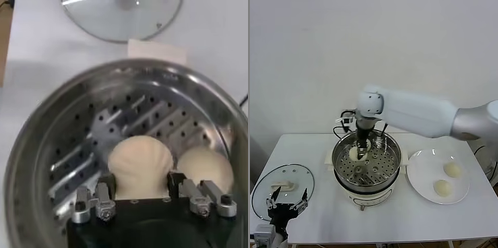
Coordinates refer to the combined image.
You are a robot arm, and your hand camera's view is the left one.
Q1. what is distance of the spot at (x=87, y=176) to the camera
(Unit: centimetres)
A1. ~30.8 cm

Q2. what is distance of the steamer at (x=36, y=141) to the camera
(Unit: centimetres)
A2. ~27.6 cm

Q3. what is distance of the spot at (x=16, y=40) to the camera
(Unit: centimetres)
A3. ~47.2 cm

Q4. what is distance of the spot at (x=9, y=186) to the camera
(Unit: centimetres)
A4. ~23.9 cm

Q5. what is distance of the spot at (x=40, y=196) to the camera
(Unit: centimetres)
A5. ~30.0 cm

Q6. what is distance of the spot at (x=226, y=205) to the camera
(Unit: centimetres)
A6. ~14.4 cm

